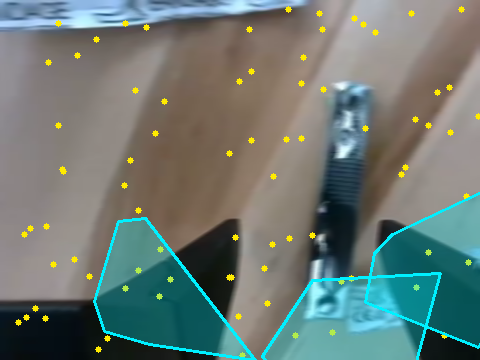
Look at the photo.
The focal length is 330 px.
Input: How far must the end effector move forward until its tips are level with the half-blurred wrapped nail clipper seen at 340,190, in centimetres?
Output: 0.6 cm from the fingertips.
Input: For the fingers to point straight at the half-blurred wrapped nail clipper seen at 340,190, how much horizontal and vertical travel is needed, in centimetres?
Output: 1.0 cm right and 1.5 cm up should do it.
